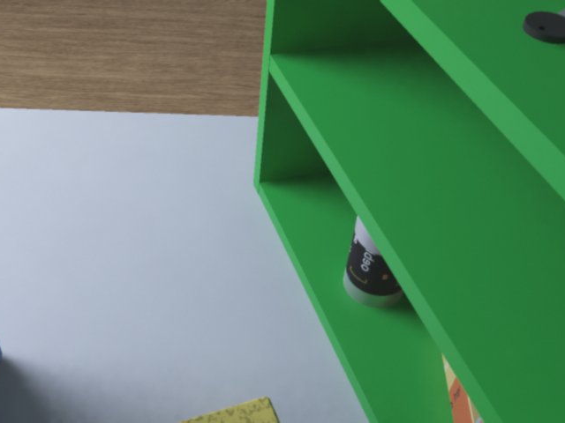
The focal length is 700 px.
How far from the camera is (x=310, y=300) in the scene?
0.58 metres

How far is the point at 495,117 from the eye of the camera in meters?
0.30

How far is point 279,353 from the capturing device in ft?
1.76

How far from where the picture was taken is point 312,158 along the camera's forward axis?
0.66m

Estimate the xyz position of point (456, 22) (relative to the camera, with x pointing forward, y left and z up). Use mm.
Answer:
(334, -82, 89)

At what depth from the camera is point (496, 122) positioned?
30.0 cm

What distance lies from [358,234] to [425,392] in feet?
0.40

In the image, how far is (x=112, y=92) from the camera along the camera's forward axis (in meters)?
1.80

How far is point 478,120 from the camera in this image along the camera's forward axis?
517mm

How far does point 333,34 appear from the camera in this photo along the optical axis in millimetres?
567

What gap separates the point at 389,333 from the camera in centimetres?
54.2

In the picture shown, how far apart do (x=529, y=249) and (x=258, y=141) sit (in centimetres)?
28.1

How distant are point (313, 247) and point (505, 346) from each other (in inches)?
9.83

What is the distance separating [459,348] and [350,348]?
16.9cm

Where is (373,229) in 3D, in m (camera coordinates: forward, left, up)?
(0.435, -0.057, -0.011)

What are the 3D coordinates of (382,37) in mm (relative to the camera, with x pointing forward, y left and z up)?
(587, -83, 146)
